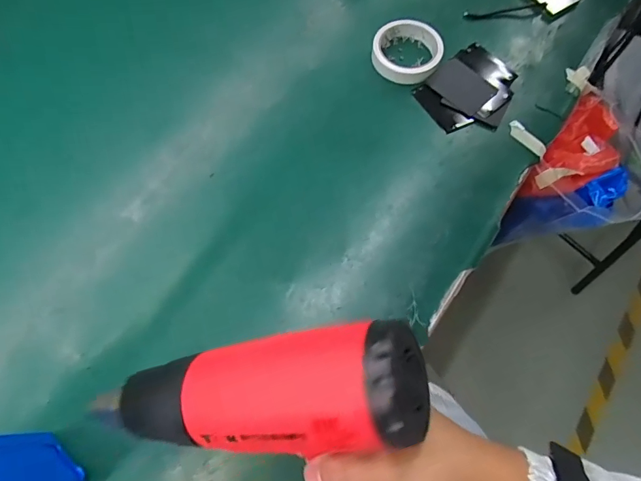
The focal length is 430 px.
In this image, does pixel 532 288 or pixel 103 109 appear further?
pixel 532 288

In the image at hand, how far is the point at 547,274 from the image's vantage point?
3.667 feet

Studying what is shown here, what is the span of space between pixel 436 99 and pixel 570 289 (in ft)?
2.63

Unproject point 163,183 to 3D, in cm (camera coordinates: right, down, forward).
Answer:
(-19.5, -7.1, 53.3)

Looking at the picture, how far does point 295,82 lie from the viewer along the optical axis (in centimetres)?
55.7

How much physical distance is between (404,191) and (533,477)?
1.052 feet

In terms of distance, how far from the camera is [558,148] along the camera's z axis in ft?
1.91

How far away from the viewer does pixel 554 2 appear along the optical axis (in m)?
0.60

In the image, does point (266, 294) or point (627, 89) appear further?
point (627, 89)

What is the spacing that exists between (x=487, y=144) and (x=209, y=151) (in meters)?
0.35

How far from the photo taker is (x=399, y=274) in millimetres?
471

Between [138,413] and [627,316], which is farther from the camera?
[627,316]

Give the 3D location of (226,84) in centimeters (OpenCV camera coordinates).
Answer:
(-12.6, -20.8, 57.5)

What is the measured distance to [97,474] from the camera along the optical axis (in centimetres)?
40.2

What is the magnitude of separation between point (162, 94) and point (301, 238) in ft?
0.93

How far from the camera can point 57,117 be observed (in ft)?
1.77

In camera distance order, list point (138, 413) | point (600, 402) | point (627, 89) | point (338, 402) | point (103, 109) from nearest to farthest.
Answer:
1. point (338, 402)
2. point (138, 413)
3. point (103, 109)
4. point (627, 89)
5. point (600, 402)

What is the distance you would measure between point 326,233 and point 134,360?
24.4 centimetres

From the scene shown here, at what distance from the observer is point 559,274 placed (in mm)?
1108

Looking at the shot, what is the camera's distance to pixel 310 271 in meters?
0.48

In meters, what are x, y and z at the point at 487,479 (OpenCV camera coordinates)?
(0.106, 0.152, 0.273)

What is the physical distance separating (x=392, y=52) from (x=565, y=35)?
235 mm

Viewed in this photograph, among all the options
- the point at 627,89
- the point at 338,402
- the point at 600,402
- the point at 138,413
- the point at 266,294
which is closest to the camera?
the point at 338,402
